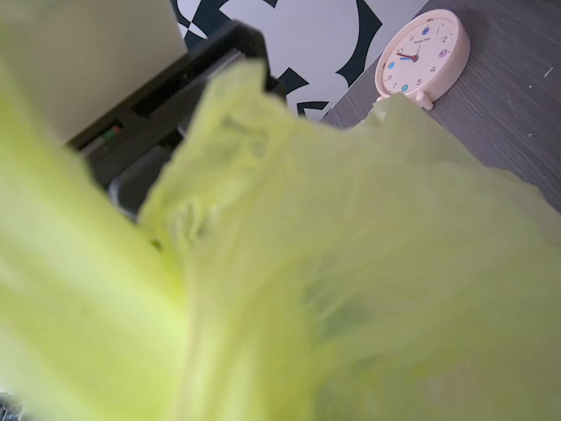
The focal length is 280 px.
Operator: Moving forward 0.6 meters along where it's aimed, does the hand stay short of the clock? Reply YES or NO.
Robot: NO.
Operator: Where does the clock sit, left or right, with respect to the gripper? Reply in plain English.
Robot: Right, no doubt.
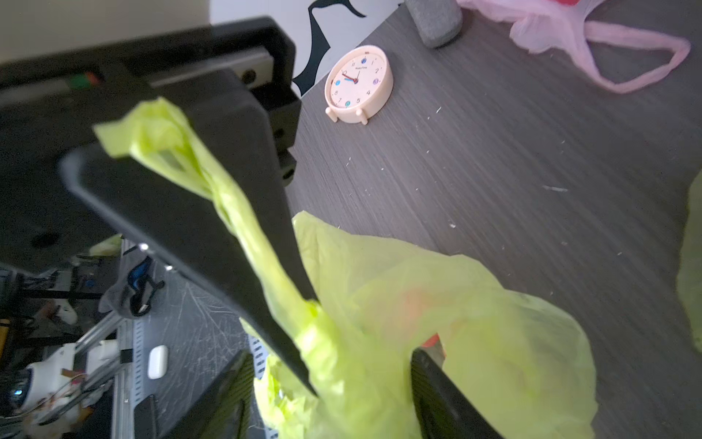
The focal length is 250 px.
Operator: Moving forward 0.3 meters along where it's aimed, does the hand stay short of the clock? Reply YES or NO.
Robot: YES.
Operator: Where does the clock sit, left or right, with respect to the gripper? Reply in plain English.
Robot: Right, no doubt.
